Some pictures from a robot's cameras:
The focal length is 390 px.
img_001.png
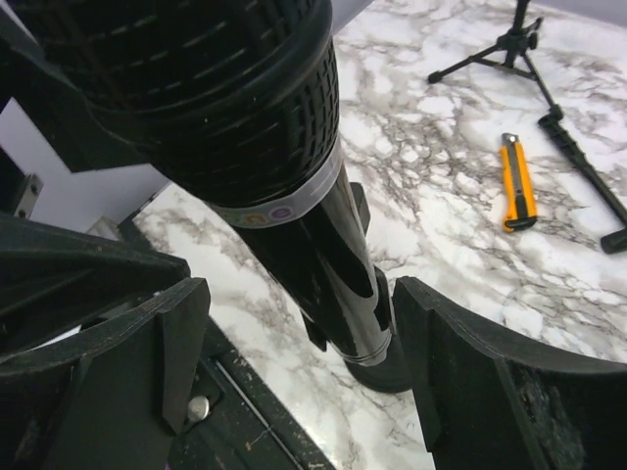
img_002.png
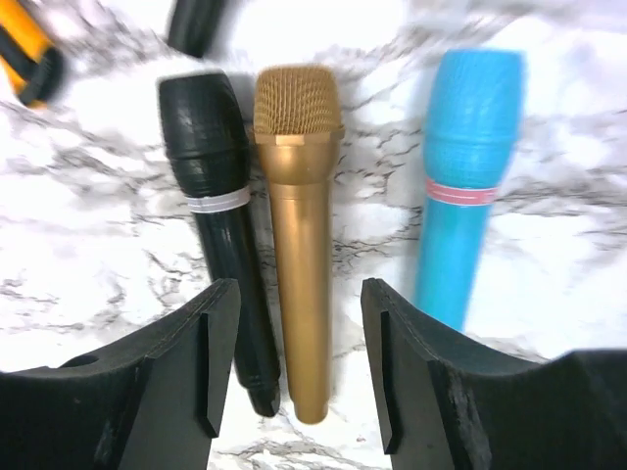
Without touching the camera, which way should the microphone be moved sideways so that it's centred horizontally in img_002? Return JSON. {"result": "right"}
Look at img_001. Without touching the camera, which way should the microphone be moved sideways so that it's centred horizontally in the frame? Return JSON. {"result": "right"}
